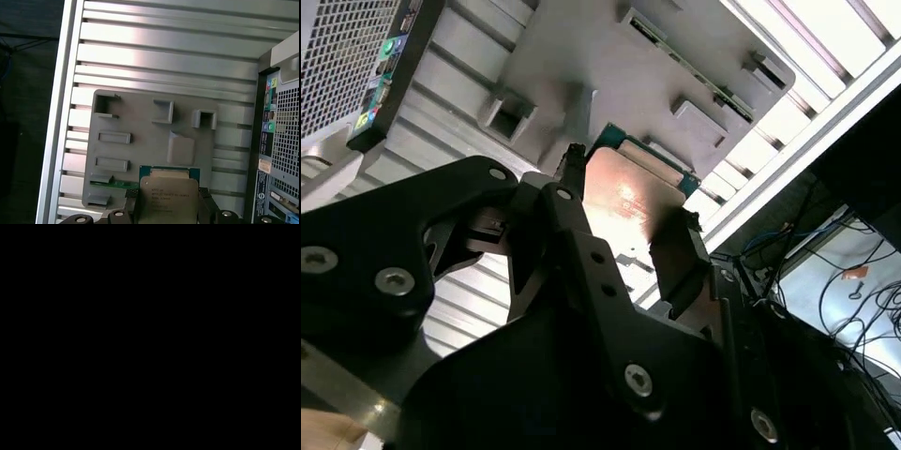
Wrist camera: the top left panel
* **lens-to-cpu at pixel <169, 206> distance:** 151 millimetres
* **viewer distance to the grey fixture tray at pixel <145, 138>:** 369 millimetres
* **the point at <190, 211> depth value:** 150 millimetres
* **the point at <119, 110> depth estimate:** 374 millimetres
